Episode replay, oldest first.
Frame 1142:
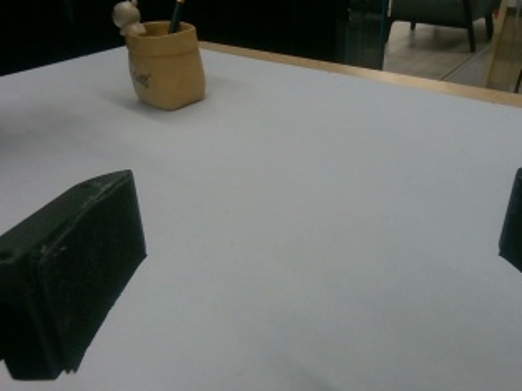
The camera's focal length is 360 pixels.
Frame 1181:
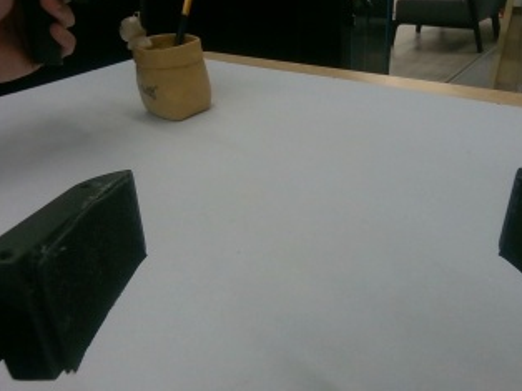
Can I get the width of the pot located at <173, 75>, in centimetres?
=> 7.8 cm
